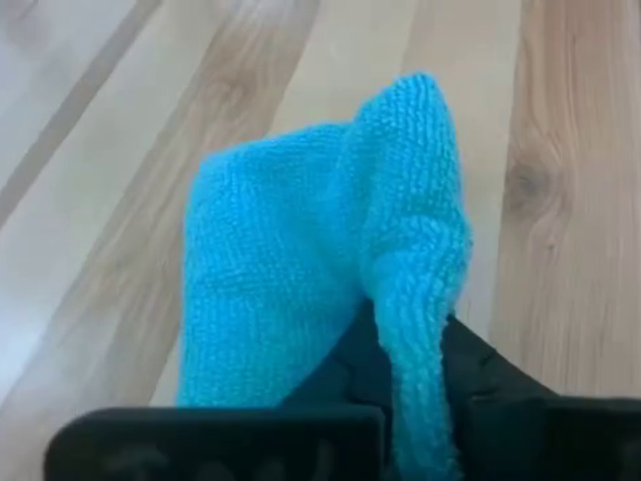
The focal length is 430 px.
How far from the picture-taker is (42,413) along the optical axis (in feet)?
0.410

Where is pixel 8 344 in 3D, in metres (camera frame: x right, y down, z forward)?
(-0.095, 0.032, 0.139)

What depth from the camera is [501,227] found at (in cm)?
12.2

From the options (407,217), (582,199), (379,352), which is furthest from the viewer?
(582,199)

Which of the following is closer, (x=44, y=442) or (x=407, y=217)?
(x=407, y=217)

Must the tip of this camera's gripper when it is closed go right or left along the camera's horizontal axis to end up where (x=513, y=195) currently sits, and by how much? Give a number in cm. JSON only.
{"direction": "right", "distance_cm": 4.0}

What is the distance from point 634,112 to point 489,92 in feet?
0.150

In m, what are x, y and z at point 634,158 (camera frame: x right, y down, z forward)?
(0.095, -0.025, 0.123)

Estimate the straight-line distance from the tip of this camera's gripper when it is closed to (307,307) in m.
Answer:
0.022

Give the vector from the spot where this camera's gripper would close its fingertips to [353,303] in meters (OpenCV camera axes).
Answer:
(-0.010, -0.003, 0.003)

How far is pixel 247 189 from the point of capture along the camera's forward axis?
129mm

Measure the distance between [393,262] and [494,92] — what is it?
3.44 inches

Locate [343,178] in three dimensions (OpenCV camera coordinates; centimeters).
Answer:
(0.7, -1.7, 11.9)

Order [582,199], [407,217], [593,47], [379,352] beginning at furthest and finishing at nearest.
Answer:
[593,47] → [582,199] → [407,217] → [379,352]

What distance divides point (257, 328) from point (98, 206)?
0.279 feet

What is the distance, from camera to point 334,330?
109mm

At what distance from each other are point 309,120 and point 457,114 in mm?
52

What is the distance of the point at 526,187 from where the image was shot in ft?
0.414

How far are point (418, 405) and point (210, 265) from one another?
2.73 inches

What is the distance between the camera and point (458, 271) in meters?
0.092

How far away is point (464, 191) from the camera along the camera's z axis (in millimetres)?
130

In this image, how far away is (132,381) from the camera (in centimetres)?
12.4

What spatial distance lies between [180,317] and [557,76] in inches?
5.76

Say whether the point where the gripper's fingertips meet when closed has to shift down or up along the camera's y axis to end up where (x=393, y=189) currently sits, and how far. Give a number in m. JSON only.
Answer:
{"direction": "up", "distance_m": 0.032}

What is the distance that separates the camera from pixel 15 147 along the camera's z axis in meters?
0.183

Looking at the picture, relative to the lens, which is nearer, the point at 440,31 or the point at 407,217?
the point at 407,217

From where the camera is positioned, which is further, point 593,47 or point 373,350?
point 593,47
